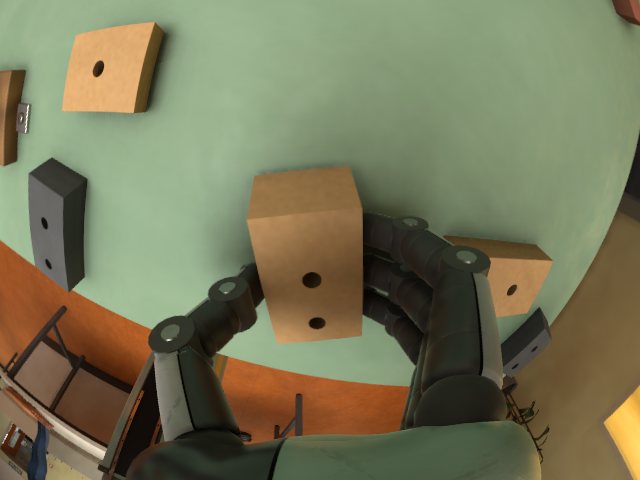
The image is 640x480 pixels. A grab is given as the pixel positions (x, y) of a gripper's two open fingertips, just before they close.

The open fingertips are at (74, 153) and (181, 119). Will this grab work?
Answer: No

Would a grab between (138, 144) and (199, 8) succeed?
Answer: No

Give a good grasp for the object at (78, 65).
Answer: [[106, 129], [130, 15]]

